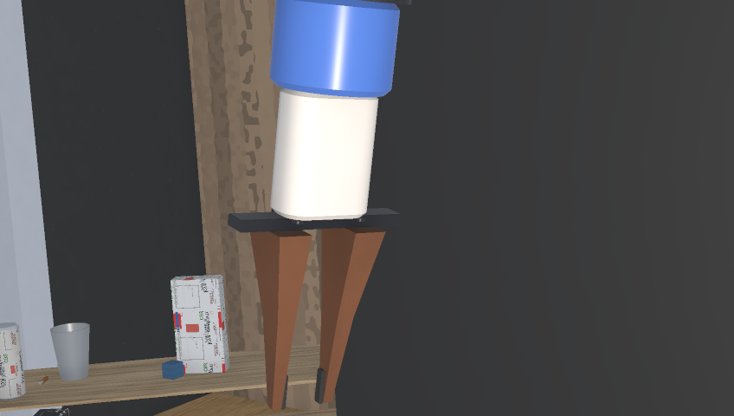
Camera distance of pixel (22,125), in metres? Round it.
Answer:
3.2 meters
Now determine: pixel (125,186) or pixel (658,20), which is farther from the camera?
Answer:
pixel (125,186)
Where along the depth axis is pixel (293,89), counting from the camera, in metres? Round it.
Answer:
0.5 meters
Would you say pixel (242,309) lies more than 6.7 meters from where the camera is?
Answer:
nope
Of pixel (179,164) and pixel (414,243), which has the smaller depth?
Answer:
pixel (414,243)
